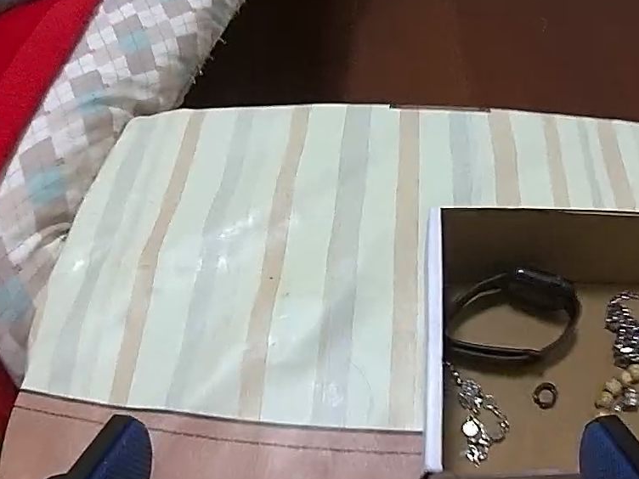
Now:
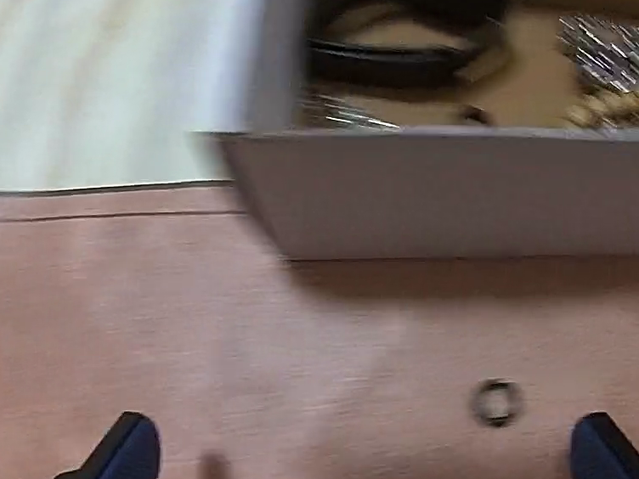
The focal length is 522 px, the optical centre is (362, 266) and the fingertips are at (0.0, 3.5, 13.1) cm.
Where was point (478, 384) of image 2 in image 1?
out of view
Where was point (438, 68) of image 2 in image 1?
[529, 360]
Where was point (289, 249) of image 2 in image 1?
out of view
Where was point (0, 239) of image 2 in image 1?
[193, 449]
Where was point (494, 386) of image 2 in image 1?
out of view
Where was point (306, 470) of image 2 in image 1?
out of view
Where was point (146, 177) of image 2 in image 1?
[322, 423]
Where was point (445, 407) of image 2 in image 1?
out of view
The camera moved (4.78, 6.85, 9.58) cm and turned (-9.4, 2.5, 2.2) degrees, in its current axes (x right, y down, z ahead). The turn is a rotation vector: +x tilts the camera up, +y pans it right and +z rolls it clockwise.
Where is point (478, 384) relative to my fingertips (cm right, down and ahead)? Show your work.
In image 1: out of view, so can't triangulate
Depth ≈ 14.3 cm
Right of the camera ≈ 3.3 cm
Down from the camera ≈ 3.4 cm
From the fingertips = (right, down, depth) - fingertips = (3.3, 3.4, 14.3) - (0.0, 3.5, 13.1) = (3.3, -0.1, 1.2) cm
Is that point where the fingertips would close? maybe
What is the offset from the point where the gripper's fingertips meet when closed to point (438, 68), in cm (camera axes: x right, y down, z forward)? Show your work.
In image 1: (529, 360)
Lens distortion: too large to triangulate
Depth ≈ 16.6 cm
Right of the camera ≈ 2.6 cm
Down from the camera ≈ -6.7 cm
From the fingertips = (right, down, depth) - fingertips = (2.6, -6.7, 16.6) - (0.0, 3.5, 13.1) = (2.6, -10.2, 3.5) cm
Is that point where the fingertips would close? no
